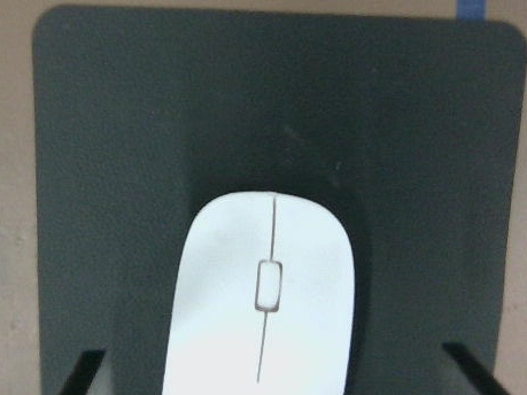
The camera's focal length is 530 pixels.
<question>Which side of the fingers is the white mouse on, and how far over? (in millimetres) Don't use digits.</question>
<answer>left three millimetres</answer>
